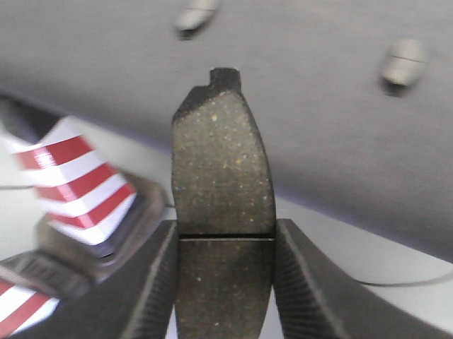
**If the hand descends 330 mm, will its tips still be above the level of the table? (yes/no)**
no

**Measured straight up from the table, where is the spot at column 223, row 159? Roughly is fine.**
225 mm

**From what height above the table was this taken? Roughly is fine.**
322 mm

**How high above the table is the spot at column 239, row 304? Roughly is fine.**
191 mm

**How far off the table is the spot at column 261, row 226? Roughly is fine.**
210 mm

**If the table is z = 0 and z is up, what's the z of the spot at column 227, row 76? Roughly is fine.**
235 mm

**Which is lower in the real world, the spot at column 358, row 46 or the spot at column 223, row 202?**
the spot at column 358, row 46

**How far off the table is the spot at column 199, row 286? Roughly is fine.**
198 mm

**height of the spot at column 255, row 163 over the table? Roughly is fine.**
223 mm

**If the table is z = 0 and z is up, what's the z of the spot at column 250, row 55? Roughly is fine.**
0 mm

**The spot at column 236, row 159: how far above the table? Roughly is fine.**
224 mm

